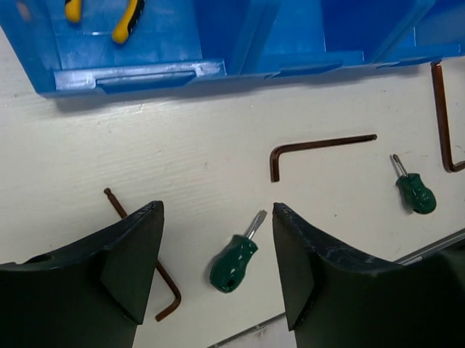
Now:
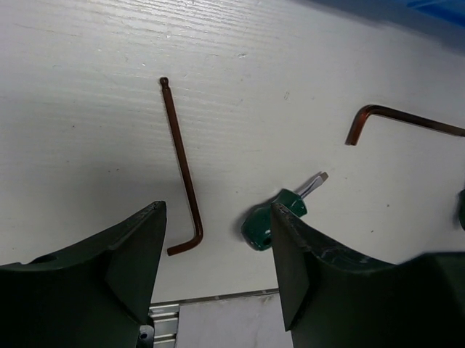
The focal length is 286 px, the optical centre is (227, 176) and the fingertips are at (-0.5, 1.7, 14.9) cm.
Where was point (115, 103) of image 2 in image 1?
[76, 219]
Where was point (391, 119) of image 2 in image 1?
[300, 150]
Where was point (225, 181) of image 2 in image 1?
[183, 246]
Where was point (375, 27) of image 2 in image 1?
[254, 94]
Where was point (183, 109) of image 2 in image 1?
[129, 205]
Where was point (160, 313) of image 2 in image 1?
out of view
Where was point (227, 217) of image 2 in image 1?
[196, 274]
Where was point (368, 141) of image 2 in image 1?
[290, 173]
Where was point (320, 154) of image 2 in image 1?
[253, 197]
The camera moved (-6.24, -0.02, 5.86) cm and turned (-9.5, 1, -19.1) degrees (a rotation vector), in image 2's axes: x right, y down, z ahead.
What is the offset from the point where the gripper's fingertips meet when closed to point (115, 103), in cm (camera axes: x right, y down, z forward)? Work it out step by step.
Same point in image 1: (76, 219)
Lens distortion: small
Corrected for the turn = (76, 219) rotated by (9.5, -1, 19.1) degrees = (71, 119)
Disparity in x = 71 - 115 = -44 px
Pixels from centre = 71 - 227 = -156 px
Depth = (focal length · move right - pixels from centre · move ahead) / disparity = (286 · (-6.24) - (-156) · 5.86) / (-44) = (-1784.64 - (-914.16)) / (-44) = -870.48 / (-44) = 19.8 cm
Right of the camera = (x - centre x) · depth / focal length = (115 - 227) · 19.8 / 286 = -7.8 cm
Down from the camera = (y - centre y) · depth / focal length = (103 - 176) · 19.8 / 286 = -5.1 cm
From the fingertips = (right, down, depth) - fingertips = (-7.8, -5.1, 19.8) - (-0.5, 1.7, 14.9) = (-7.3, -6.8, 4.9) cm
Between the fingers? no
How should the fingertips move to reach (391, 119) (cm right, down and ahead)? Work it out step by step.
Same point in image 1: (300, 150)
Lens distortion: small
Corrected for the turn = (300, 150) rotated by (9.5, -1, 19.1) degrees = (309, 127)
Disparity in x = 309 - 391 = -82 px
Pixels from centre = 309 - 227 = 82 px
Depth = (focal length · move right - pixels from centre · move ahead) / disparity = (286 · (-6.24) - 82 · 5.86) / (-82) = (-1784.64 - 480.52) / (-82) = -2265.16 / (-82) = 27.6 cm
Right of the camera ≈ 16.1 cm
Down from the camera ≈ -5.6 cm
From the fingertips = (right, down, depth) - fingertips = (16.1, -5.6, 27.6) - (-0.5, 1.7, 14.9) = (16.6, -7.3, 12.7) cm
Between the fingers? no
